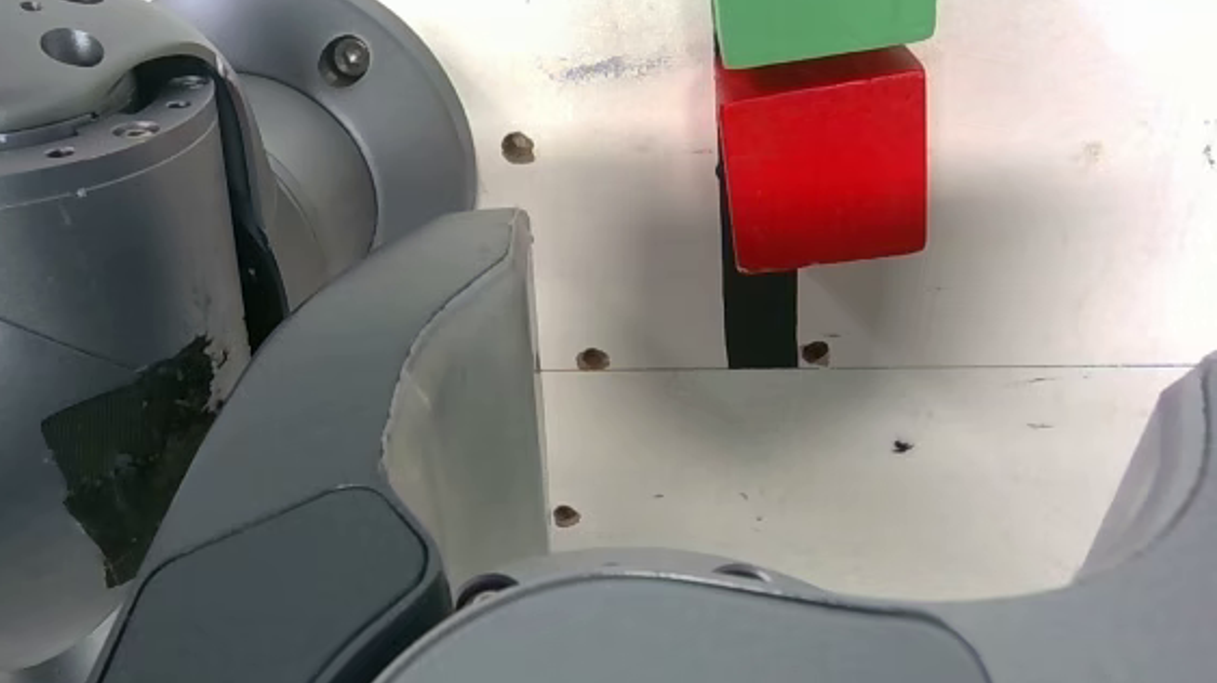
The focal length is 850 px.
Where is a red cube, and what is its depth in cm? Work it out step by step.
Location: (824, 137)
Opposite edges: (724, 169), (927, 151)
Size in pixels = √((927 - 724)² + (169 - 151)²) = 204 px
Physical size ≈ 4.0 cm
Depth = focal length · physical size / size in pixels = 850 · 4.0 / 204 = 16.7 cm
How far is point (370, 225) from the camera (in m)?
0.215
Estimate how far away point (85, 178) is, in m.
0.115
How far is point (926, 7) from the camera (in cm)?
15.6
